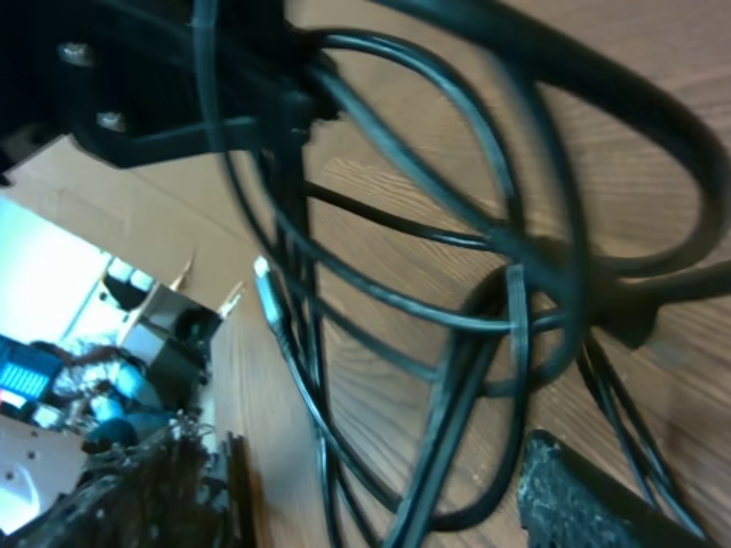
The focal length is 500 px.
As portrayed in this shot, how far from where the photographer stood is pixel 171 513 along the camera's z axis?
0.079m

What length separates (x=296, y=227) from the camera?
0.139 meters

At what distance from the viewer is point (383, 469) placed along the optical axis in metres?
0.355

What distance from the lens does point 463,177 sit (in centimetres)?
48.0

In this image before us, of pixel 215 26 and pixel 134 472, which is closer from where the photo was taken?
pixel 134 472

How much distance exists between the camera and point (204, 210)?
90.1cm

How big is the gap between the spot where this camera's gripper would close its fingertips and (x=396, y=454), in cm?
27.4

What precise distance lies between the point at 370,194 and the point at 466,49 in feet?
0.743

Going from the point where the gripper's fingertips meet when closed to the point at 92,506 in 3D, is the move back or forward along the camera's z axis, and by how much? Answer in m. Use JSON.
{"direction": "back", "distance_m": 0.032}

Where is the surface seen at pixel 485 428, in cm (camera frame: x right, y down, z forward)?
(7.3, 9.4, 30.0)

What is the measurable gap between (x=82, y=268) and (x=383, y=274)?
3.470m

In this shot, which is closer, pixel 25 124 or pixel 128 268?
pixel 25 124

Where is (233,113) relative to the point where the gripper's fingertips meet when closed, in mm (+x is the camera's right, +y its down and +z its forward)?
(-32, -73, 24)

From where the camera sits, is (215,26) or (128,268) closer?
(215,26)

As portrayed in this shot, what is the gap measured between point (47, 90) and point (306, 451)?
1.264 ft

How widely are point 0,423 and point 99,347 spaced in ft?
11.402

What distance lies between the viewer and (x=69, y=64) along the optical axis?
12.6cm

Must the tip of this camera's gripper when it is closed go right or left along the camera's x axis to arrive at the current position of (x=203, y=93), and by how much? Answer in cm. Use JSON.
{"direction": "left", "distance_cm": 3.8}

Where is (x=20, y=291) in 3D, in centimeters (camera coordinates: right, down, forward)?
(-230.3, 11.7, 328.7)

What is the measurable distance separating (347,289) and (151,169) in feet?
1.637

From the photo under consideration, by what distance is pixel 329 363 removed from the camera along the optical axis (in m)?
0.506

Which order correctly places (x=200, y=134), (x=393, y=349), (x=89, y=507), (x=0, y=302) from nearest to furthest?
(x=89, y=507) → (x=200, y=134) → (x=393, y=349) → (x=0, y=302)

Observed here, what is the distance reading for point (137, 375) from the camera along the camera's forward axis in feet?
10.921

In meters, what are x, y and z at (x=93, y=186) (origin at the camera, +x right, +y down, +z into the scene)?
(-0.460, -0.148, 0.834)

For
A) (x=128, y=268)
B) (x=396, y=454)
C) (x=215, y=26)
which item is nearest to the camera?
(x=215, y=26)

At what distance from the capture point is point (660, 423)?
8.65 inches

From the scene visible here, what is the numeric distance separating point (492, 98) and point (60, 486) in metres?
0.513
